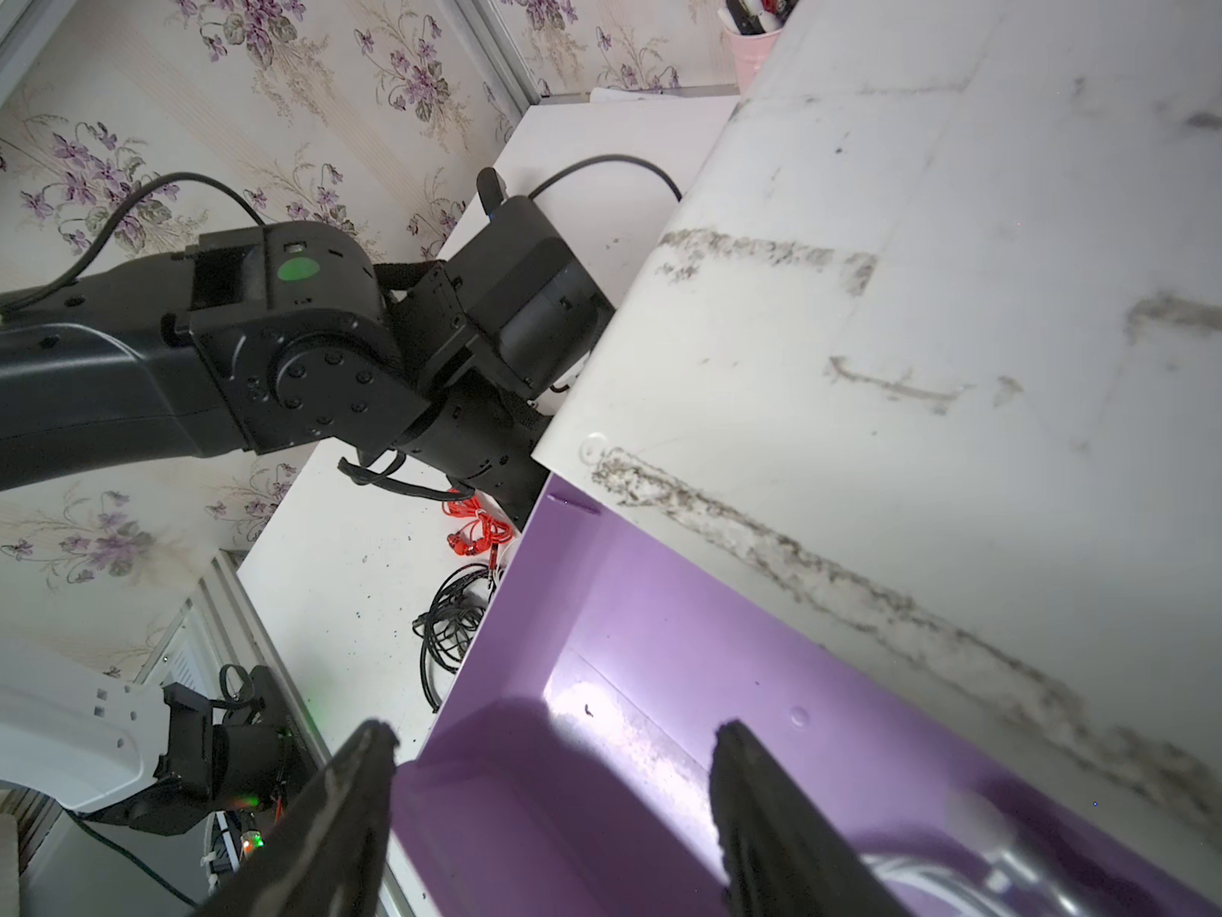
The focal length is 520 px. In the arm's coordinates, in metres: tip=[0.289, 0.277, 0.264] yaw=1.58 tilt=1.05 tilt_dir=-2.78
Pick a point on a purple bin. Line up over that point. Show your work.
Purple bin: pixel (554, 788)
Going straight down, the gripper lands at: (707, 753)
Error right in the picture ≈ -0.066 m
Error up in the picture ≈ -0.012 m
Picture right, in the arm's axes = (cos(yaw), sin(yaw)) = (cos(1.58), sin(1.58)) = (-0.009, 1.000)
Picture up, in the arm's axes = (-sin(yaw), cos(yaw)) = (-1.000, -0.009)
Move = error right × picture right + error up × picture up = -0.066 × (-0.009, 1.000) + (-0.012) × (-1.000, -0.009) = (0.013, -0.066) m
Target = tip + move = (0.289, 0.277) + (0.013, -0.066) = (0.302, 0.211) m
Length of the move = √(0.013² + (-0.066)²) = 0.067 m
Lined up before moving (within 0.02 m)? 0.067 ≥ 0.02, so no
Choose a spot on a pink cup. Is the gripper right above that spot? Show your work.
Pink cup: pixel (747, 46)
Going straight down, the gripper lands at: (707, 753)
Error right in the picture ≈ 0.078 m
Error up in the picture ≈ 0.413 m
Picture right, in the arm's axes = (cos(yaw), sin(yaw)) = (cos(1.58), sin(1.58)) = (-0.009, 1.000)
Picture up, in the arm's axes = (-sin(yaw), cos(yaw)) = (-1.000, -0.009)
Move = error right × picture right + error up × picture up = 0.078 × (-0.009, 1.000) + 0.413 × (-1.000, -0.009) = (-0.414, 0.074) m
Target = tip + move = (0.289, 0.277) + (-0.414, 0.074) = (-0.125, 0.351) m
Length of the move = √((-0.414)² + 0.074²) = 0.421 m
Lined up (within 0.02 m)? 0.421 ≥ 0.02, so no
